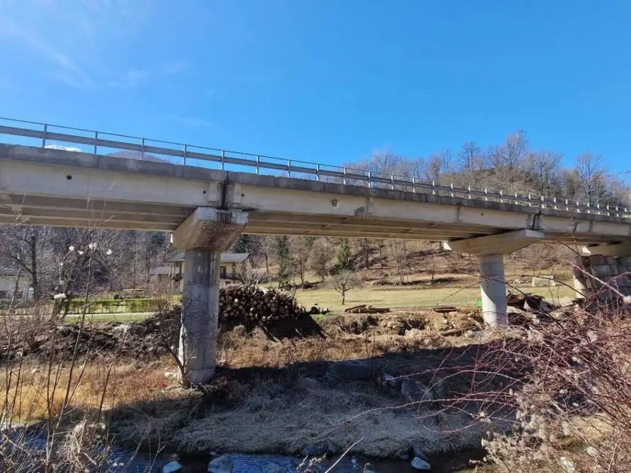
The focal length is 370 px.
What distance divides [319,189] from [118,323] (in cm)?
1179

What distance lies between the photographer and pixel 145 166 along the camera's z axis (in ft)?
37.2

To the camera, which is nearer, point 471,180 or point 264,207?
point 264,207

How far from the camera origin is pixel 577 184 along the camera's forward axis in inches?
514

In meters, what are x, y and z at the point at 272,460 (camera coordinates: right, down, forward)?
(-0.96, 5.07, 8.33)

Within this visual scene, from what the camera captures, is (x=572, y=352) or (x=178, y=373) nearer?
(x=572, y=352)

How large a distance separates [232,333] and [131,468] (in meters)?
9.77

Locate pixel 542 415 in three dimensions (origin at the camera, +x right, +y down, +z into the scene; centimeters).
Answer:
(212, 167, 343)

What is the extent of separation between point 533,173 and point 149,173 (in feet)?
209

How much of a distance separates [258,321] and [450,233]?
11.9 metres

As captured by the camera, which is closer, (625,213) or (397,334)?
(397,334)

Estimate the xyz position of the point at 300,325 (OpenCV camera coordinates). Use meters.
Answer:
(-0.79, 4.59, 18.91)

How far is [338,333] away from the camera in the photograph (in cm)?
1944

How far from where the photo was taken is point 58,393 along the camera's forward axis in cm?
1095

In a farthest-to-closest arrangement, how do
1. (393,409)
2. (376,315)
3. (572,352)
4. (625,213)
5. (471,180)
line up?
(471,180), (625,213), (376,315), (393,409), (572,352)

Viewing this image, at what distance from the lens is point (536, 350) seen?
8.80ft

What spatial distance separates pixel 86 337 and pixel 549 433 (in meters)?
18.3

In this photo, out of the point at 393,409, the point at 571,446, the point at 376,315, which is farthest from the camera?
the point at 376,315

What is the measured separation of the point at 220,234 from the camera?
12.7m

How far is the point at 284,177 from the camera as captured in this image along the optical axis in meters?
13.6

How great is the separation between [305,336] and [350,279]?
23008mm

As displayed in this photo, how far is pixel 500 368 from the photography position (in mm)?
2595

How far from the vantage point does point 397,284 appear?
154 feet
